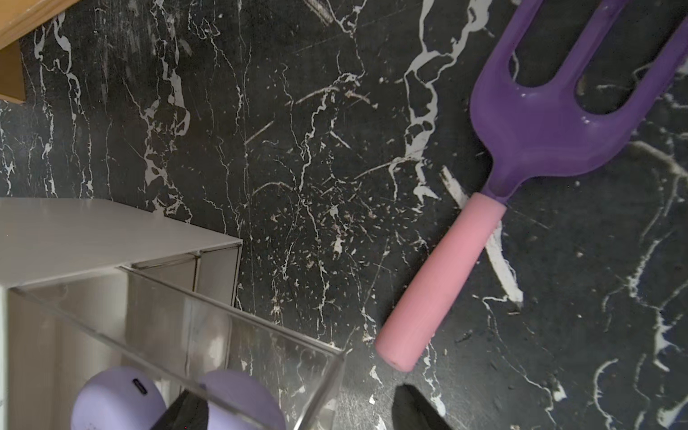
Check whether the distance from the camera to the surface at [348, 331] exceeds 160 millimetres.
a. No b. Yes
b
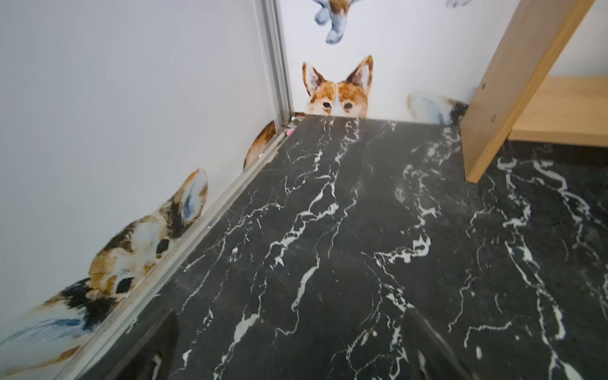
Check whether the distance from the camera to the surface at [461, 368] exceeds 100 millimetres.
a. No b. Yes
a
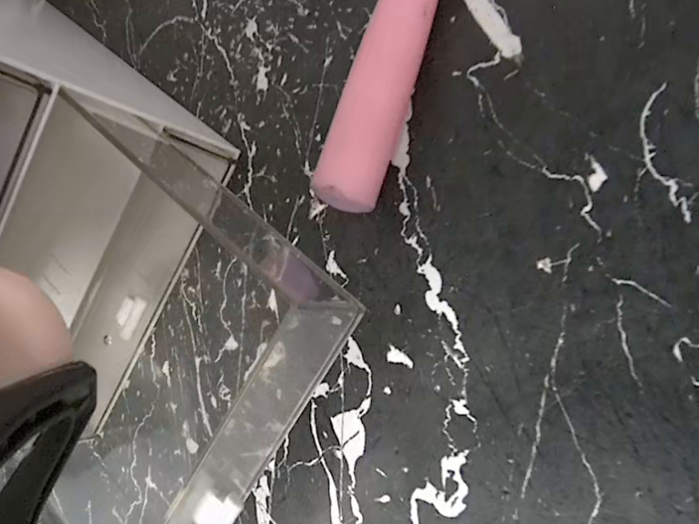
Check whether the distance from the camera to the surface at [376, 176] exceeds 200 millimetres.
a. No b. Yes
b
